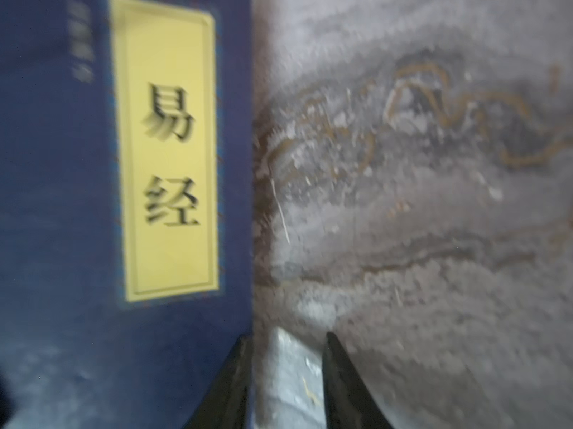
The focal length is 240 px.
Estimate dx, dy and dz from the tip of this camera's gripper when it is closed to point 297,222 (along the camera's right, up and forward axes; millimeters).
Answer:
(2, 47, 5)

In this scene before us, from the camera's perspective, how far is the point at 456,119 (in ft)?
0.242

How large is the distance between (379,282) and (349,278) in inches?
0.43

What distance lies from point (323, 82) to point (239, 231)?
0.062m

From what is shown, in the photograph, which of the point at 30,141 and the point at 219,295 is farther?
the point at 219,295

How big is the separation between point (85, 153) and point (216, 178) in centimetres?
3.8

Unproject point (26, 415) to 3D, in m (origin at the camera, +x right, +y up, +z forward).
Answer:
(-0.076, -0.055, 0.072)

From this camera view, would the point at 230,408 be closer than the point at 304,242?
Yes

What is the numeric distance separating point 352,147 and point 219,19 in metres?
0.063

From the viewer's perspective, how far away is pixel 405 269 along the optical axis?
84 mm

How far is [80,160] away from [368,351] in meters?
0.114

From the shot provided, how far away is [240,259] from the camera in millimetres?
94

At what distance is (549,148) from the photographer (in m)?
0.065

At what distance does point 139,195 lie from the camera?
0.079 m

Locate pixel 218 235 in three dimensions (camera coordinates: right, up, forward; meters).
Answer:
(-0.025, -0.007, 0.090)

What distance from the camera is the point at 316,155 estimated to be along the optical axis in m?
0.094

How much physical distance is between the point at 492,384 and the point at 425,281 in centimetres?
3.4

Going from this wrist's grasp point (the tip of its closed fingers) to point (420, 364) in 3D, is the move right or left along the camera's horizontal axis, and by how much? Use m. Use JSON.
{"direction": "right", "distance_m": 0.045}

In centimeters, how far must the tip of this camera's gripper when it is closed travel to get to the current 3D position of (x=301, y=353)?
1.2

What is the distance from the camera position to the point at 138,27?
0.074 metres

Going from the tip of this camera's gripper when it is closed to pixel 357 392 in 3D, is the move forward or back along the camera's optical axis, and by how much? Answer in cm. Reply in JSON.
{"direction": "back", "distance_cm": 3.1}

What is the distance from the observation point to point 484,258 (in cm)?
7.4

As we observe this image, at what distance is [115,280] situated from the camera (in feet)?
0.256

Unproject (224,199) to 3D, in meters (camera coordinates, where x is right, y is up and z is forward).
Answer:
(-0.023, 0.005, 0.090)
